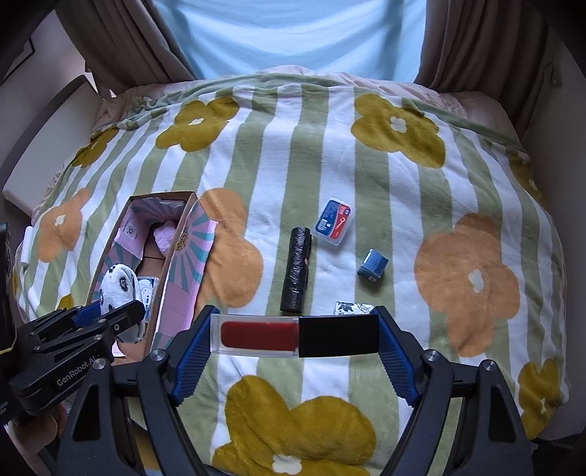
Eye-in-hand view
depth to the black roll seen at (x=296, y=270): 36.4 cm
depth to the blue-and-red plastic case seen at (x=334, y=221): 38.4 cm
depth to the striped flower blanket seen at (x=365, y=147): 42.5 cm
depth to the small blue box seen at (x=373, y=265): 35.0 cm
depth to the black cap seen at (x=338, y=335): 9.5 cm
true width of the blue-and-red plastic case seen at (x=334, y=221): 5.3 cm
